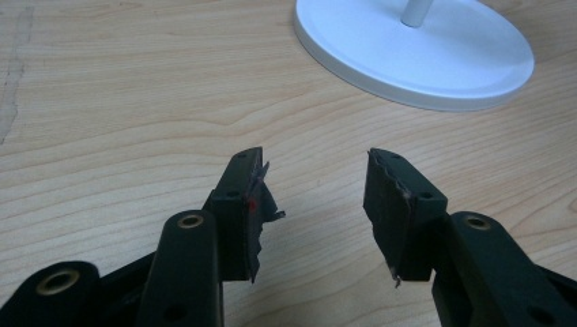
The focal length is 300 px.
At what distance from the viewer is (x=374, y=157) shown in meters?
0.098

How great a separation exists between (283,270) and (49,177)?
0.418 ft

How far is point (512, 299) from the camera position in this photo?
0.048 meters

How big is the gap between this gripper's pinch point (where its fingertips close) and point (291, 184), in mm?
48

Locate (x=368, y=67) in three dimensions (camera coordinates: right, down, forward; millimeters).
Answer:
(58, -70, 214)

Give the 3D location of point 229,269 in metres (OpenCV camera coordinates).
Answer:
(-0.016, 0.028, 0.079)

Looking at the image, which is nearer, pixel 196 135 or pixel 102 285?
pixel 102 285

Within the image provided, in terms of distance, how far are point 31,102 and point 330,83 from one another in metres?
0.191

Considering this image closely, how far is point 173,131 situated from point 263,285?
10.3 cm

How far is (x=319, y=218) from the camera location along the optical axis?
151 millimetres

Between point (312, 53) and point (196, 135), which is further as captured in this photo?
point (312, 53)

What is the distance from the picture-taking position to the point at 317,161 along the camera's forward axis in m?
0.173

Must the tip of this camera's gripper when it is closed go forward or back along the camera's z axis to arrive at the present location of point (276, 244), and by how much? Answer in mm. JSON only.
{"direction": "forward", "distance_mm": 27}

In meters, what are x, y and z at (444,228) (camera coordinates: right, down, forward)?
(0.038, 0.016, 0.072)

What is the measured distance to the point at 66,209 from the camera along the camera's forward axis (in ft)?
0.460

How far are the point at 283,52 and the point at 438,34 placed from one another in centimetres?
14.0

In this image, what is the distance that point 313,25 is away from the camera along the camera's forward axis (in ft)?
0.788

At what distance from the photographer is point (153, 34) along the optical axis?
0.232 meters

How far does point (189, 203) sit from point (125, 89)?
10.0cm

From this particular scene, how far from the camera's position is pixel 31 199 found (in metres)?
0.141

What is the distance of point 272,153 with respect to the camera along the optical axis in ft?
0.568

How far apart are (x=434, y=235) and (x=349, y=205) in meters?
0.083

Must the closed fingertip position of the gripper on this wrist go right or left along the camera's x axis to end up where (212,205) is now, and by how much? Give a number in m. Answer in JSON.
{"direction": "left", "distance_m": 0.029}

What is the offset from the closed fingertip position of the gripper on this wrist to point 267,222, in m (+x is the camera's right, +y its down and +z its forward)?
(-0.020, 0.021, 0.031)

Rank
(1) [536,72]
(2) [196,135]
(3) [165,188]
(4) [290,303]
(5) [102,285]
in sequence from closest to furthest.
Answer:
(5) [102,285], (4) [290,303], (3) [165,188], (2) [196,135], (1) [536,72]

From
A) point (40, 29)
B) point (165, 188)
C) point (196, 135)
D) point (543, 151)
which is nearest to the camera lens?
point (165, 188)

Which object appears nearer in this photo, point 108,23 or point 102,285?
point 102,285
